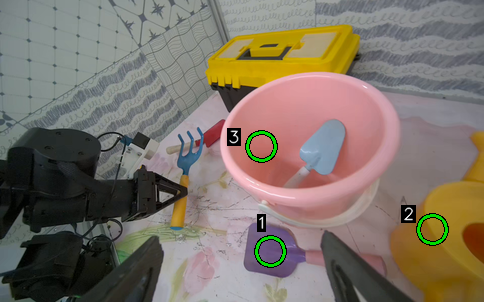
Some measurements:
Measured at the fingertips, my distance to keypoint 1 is 0.24 m.
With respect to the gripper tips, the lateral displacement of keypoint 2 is 0.19 m right.
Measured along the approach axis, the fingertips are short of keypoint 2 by 0.05 m.
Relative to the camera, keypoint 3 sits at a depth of 0.35 m.
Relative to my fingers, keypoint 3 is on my right.
